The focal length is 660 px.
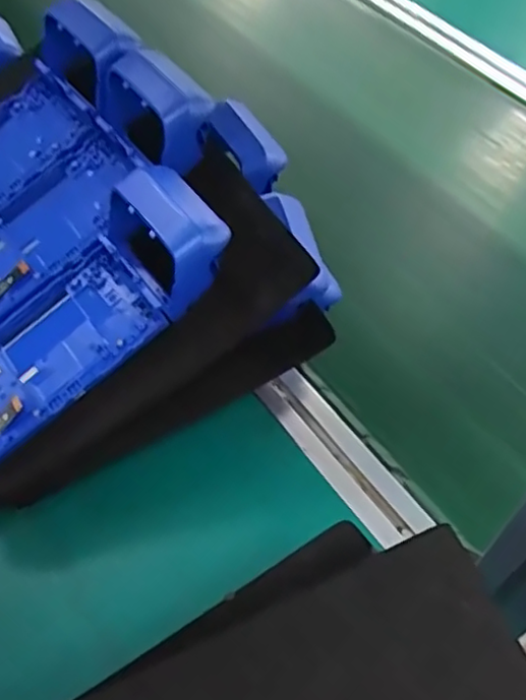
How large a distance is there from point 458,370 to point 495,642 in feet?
3.022

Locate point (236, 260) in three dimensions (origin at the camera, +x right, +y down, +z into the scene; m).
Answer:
(-0.018, -0.061, 0.462)

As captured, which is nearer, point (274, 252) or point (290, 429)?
point (274, 252)

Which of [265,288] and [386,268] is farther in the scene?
[386,268]

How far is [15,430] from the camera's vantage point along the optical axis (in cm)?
42.2

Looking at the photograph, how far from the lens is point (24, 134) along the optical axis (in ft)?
1.788

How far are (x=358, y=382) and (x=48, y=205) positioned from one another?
74.3 centimetres

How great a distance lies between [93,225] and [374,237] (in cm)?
62.7

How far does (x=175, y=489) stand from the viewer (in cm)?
45.2

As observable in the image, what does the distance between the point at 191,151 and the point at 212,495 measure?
9.44 inches

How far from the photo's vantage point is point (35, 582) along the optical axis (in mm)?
436

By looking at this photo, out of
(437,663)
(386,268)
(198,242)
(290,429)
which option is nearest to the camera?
(437,663)

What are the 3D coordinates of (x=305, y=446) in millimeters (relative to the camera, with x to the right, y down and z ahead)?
(32, 73, 488)

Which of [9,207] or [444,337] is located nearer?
[9,207]

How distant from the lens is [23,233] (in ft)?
1.653

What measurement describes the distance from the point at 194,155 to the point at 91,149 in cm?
8.5

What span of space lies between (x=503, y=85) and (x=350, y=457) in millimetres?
519

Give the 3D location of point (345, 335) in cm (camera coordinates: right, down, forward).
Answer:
(13.7, -2.2, 110.6)

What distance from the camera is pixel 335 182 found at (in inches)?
37.68

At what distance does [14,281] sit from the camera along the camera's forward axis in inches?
18.52

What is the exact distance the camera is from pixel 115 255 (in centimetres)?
44.5

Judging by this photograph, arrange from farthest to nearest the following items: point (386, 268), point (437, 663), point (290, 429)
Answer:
point (386, 268)
point (290, 429)
point (437, 663)

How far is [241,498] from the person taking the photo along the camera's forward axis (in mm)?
450
